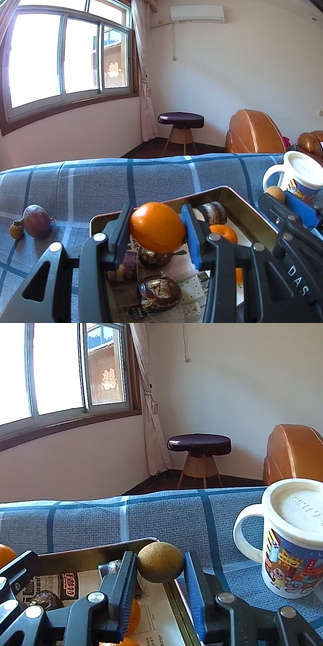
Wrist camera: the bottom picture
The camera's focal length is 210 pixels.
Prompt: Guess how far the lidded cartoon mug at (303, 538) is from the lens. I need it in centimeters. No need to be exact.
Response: 13 cm

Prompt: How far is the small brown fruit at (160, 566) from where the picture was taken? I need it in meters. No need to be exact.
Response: 0.11 m

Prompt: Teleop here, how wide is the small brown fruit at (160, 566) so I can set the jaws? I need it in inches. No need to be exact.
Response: 1 in

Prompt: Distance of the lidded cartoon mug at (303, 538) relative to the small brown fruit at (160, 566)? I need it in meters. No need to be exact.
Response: 0.11 m

